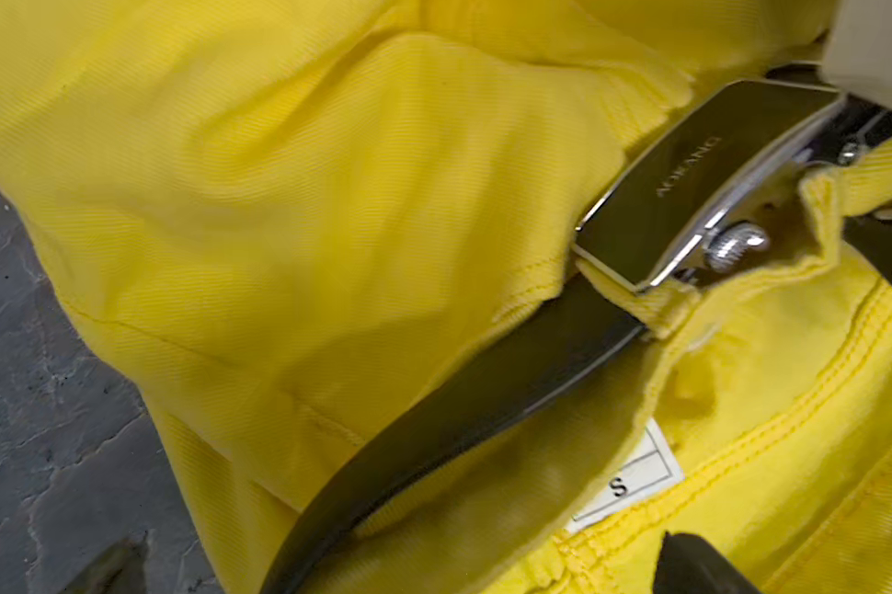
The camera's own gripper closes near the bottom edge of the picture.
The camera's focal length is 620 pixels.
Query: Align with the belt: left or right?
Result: Right
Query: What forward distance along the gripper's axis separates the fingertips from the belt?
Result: 6.2 centimetres
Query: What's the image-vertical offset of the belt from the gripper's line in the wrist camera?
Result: Up by 2.8 centimetres
